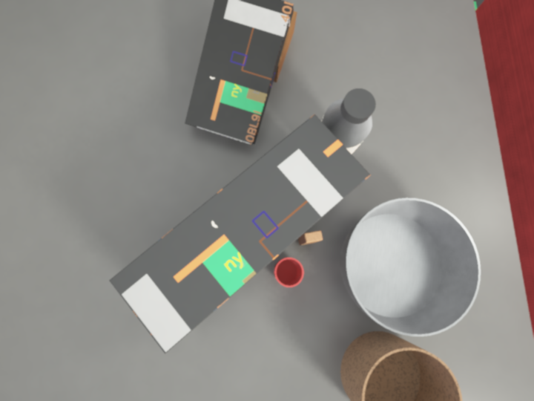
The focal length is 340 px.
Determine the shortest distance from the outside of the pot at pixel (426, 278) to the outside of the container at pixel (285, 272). Approx. 43 mm.
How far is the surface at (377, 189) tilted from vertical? Approx. 90°.
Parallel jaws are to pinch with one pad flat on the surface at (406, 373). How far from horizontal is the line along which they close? Approx. 90°.
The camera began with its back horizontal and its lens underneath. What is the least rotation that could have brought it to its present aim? Approx. 10°.
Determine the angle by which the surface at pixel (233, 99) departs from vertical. Approx. 67°.
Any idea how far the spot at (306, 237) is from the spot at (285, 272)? Approx. 67 mm.
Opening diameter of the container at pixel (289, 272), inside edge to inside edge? Approx. 28 mm.
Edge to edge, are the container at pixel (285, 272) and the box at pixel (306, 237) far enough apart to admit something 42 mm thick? No.
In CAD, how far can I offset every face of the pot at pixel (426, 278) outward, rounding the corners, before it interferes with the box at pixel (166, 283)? Approx. 30 mm.
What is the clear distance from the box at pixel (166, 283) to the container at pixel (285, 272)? Approx. 8 mm.
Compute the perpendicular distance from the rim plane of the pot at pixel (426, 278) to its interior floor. Approx. 58 mm.
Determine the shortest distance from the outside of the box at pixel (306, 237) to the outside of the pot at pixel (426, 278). Approx. 27 mm.
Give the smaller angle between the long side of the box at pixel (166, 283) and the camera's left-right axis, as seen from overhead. Approx. 40°.
